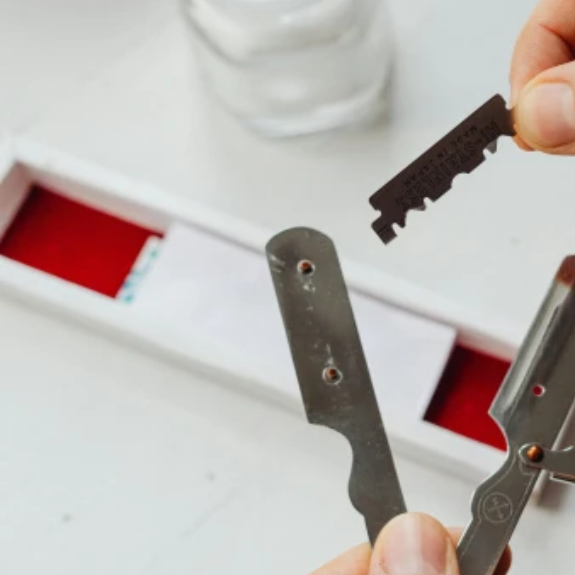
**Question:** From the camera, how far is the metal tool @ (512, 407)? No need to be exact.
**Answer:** 42 centimetres

